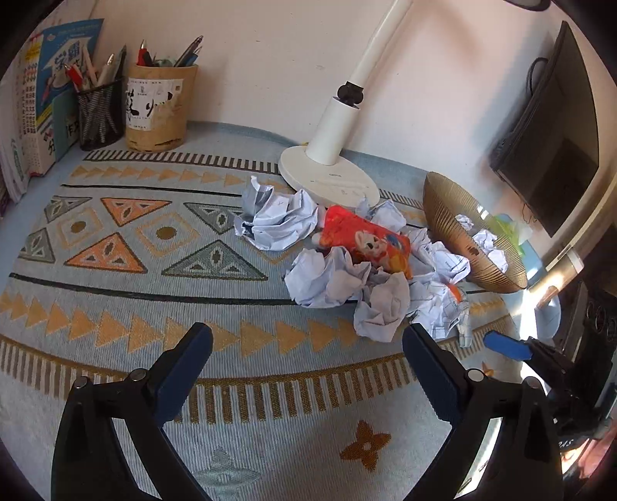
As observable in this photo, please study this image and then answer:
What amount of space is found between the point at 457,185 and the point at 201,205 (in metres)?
0.48

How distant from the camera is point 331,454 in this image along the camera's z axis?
0.12 metres

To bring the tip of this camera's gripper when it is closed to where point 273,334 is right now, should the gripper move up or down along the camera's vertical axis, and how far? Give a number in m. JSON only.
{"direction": "down", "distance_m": 0.022}

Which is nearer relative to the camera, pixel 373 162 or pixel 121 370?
pixel 121 370

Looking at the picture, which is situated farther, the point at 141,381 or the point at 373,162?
the point at 373,162

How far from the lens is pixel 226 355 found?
143 millimetres

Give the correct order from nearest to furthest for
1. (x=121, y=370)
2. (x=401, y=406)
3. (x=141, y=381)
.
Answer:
(x=141, y=381)
(x=121, y=370)
(x=401, y=406)

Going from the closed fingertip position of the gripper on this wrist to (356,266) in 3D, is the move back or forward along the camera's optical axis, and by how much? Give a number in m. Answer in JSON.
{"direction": "forward", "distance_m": 0.034}

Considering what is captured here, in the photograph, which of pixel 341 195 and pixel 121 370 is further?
pixel 341 195

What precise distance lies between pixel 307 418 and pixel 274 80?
0.41m

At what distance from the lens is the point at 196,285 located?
0.549 feet

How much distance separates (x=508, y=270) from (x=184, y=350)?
0.51 meters

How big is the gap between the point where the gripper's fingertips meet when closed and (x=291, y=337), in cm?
4.7

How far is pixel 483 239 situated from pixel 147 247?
405 mm

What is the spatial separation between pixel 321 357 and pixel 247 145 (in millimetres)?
317

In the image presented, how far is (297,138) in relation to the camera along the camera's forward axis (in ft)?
1.24

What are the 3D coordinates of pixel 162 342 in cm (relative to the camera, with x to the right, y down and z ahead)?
(-9.6, 5.7, 13.0)

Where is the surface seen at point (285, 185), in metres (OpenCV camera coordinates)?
(-0.026, -0.093, 0.295)

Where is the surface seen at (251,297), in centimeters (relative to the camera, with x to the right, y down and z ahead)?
(-4.2, 3.2, 17.9)

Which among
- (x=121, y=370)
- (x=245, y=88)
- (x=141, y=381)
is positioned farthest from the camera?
(x=245, y=88)

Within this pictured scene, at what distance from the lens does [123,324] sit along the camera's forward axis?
0.406 ft

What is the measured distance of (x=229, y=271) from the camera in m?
0.19

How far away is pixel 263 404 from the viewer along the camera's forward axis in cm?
13.0

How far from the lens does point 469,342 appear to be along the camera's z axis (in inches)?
8.50

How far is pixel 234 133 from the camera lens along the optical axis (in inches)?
13.26

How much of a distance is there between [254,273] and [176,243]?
74 mm

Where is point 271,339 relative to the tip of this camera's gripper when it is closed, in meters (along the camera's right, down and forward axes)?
(-0.025, 0.025, 0.032)
